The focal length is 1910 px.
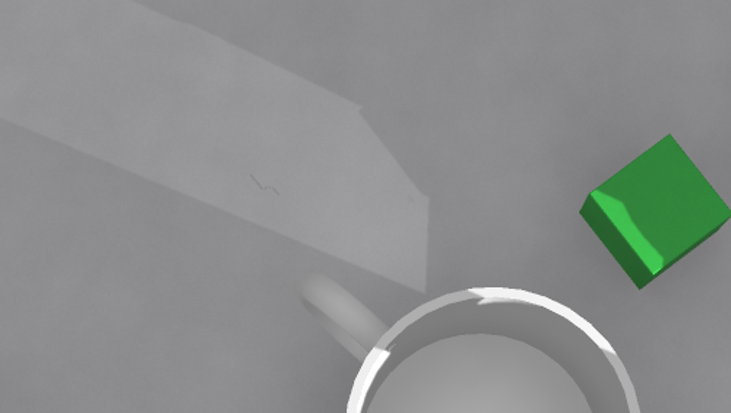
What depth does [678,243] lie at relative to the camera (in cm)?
63.2

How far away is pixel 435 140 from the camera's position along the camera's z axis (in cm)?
67.5

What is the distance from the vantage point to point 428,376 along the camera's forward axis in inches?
25.81

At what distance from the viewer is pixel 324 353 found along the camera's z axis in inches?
26.05

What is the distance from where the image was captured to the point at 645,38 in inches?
26.84
